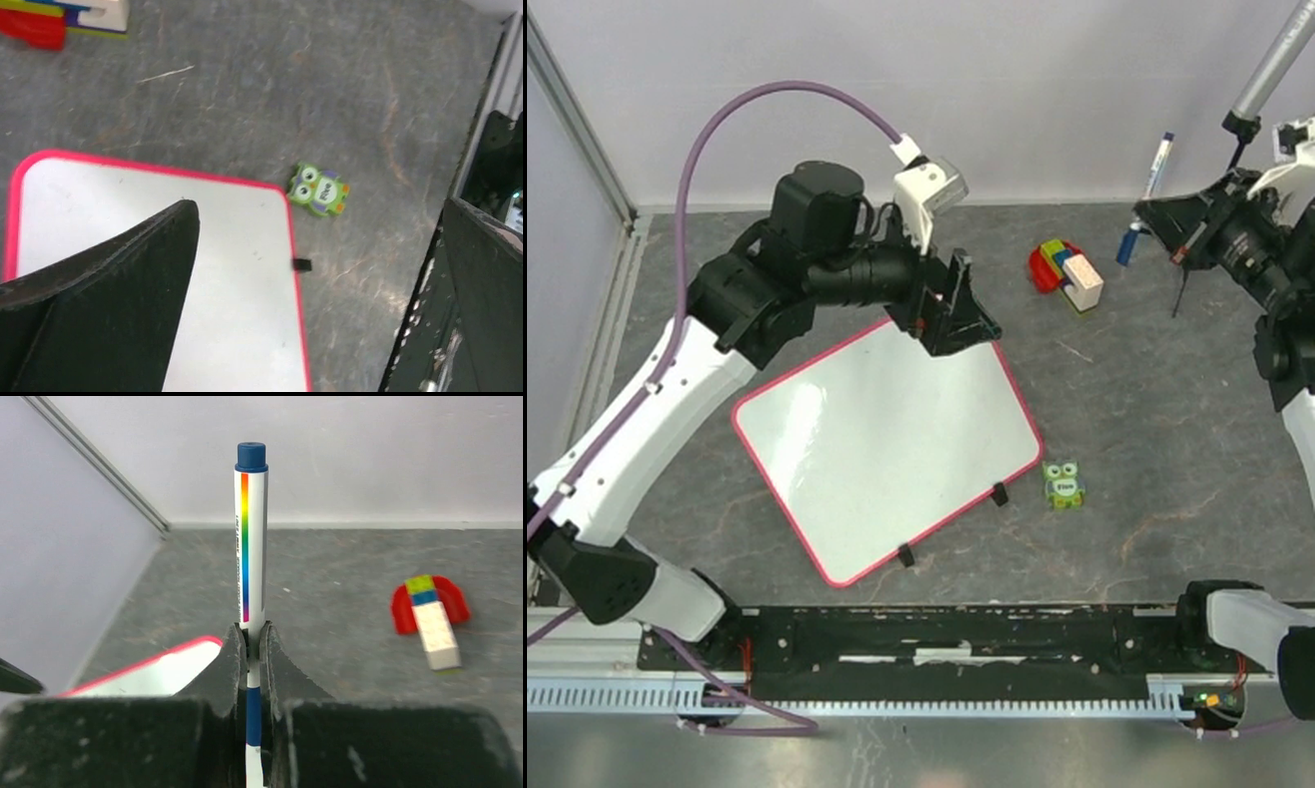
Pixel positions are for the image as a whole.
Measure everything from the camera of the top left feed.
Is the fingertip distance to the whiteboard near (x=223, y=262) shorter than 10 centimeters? no
